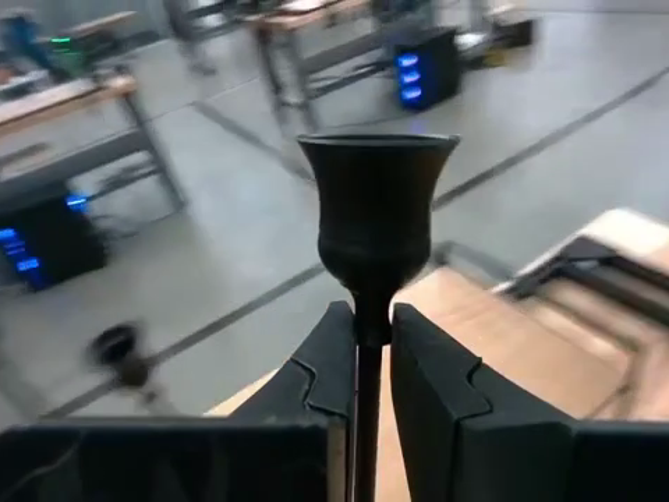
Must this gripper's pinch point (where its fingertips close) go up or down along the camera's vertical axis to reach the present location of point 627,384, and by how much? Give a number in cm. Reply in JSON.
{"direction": "down", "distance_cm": 7.9}

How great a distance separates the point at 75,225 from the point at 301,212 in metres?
1.223

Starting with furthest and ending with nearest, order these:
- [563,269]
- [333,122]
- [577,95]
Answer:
[333,122]
[577,95]
[563,269]

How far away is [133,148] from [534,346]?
276.8 cm

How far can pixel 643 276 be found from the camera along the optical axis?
58.4cm

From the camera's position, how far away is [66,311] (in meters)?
2.303

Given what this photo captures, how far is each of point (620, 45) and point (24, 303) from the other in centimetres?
453.3

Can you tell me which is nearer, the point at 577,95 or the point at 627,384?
the point at 627,384

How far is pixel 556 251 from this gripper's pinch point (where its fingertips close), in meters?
0.616

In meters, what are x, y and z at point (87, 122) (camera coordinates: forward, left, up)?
(3.159, 1.751, 0.913)

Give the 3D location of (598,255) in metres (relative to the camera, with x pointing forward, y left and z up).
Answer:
(0.618, -0.361, -0.007)

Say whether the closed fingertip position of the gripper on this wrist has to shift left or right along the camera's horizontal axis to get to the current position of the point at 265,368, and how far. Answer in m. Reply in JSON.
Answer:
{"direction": "left", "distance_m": 0.274}

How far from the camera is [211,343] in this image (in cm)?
190.3

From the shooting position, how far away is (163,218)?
2.914 meters

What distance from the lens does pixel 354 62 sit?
145.47 inches

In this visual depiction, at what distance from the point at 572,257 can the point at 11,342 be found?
2519 millimetres

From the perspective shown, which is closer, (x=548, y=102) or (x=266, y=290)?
(x=266, y=290)

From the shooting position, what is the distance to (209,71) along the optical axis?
226.05 inches

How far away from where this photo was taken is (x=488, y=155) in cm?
265.7

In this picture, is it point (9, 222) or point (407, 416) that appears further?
point (9, 222)

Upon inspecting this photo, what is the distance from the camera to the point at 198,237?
262.9cm

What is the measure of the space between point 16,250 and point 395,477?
2.688m

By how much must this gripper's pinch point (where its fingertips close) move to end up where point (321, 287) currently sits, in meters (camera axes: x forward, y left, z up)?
(1.933, 0.069, -0.147)

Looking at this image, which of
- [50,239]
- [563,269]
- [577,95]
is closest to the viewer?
[563,269]

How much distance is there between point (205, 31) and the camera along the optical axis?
5.966 metres

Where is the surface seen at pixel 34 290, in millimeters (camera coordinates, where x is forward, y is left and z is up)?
(2517, 1704, -225)

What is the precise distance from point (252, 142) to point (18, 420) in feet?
8.104
